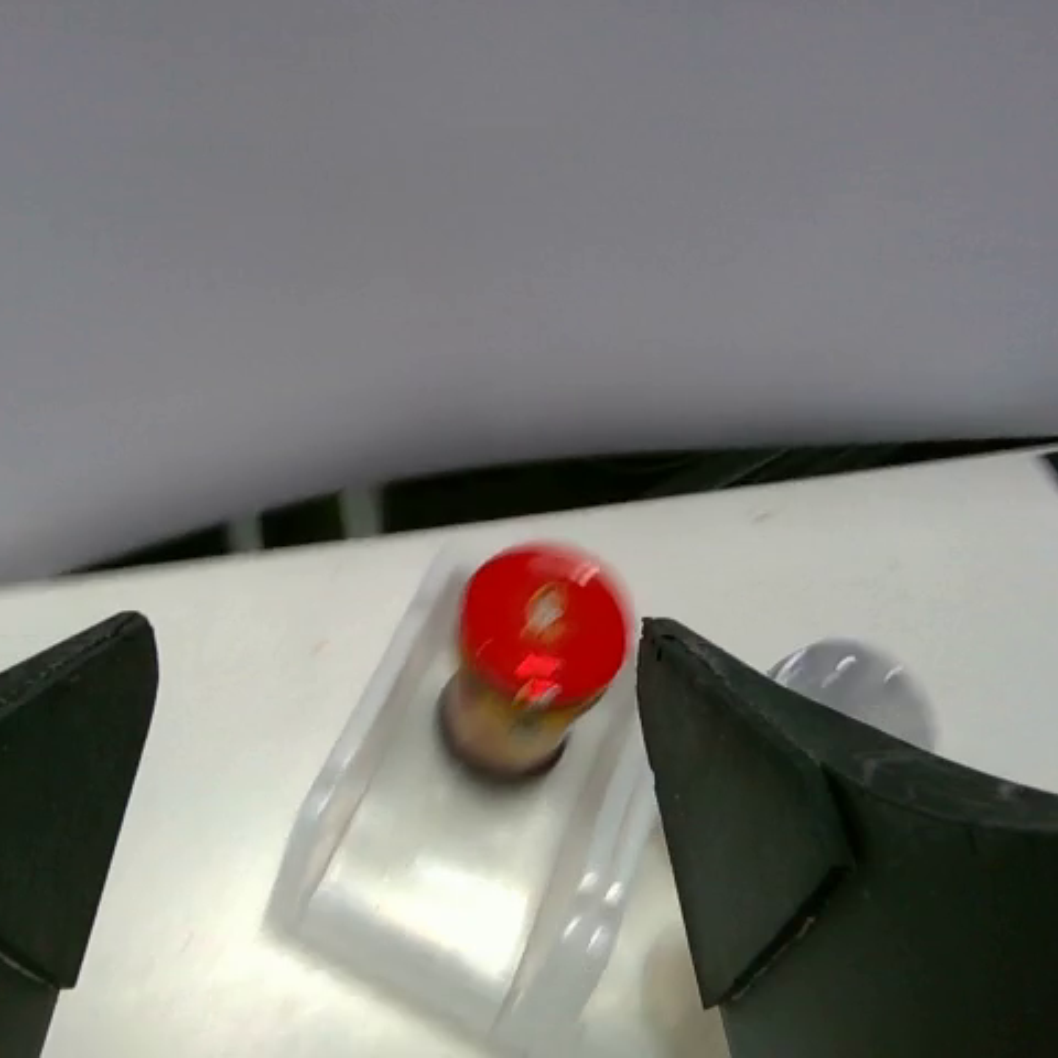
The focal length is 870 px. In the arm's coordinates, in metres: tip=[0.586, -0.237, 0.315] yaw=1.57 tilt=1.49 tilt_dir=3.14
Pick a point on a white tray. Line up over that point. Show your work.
White tray: pixel (468, 893)
Spot straight below the gripper: (363, 942)
Gap right in the picture ≈ 0.048 m
Gap up in the picture ≈ 0.022 m
Picture right, in the arm's axes = (cos(yaw), sin(yaw)) = (cos(1.57), sin(1.57)) = (0.001, 1.000)
Picture up, in the arm's axes = (-sin(yaw), cos(yaw)) = (-1.000, 0.001)
Move = gap right · picture right + gap up · picture up = 0.048 · (0.001, 1.000) + 0.022 · (-1.000, 0.001) = (-0.022, 0.048) m
Target = tip + move = (0.586, -0.237) + (-0.022, 0.048) = (0.564, -0.189) m
Length of the move = √((-0.022)² + 0.048²) = 0.053 m
Lined up already (within 0.02 m)? 0.053 ≥ 0.02, so no
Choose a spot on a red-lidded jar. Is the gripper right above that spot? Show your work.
Red-lidded jar: pixel (545, 627)
Spot straight below the gripper: (363, 942)
Gap right in the picture ≈ 0.061 m
Gap up in the picture ≈ 0.086 m
Picture right, in the arm's axes = (cos(yaw), sin(yaw)) = (cos(1.57), sin(1.57)) = (0.001, 1.000)
Picture up, in the arm's axes = (-sin(yaw), cos(yaw)) = (-1.000, 0.001)
Move = gap right · picture right + gap up · picture up = 0.061 · (0.001, 1.000) + 0.086 · (-1.000, 0.001) = (-0.086, 0.061) m
Target = tip + move = (0.586, -0.237) + (-0.086, 0.061) = (0.500, -0.176) m
Length of the move = √((-0.086)² + 0.061²) = 0.105 m
Lined up (within 0.02 m)? 0.105 ≥ 0.02, so no
